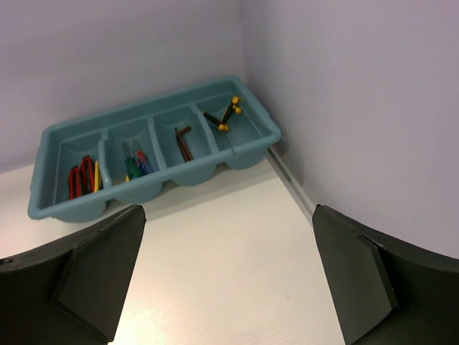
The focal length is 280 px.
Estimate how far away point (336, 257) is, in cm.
11.6
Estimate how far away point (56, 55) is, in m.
0.62
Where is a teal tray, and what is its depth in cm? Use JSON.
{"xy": [147, 121], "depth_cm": 73.0}
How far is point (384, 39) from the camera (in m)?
0.32
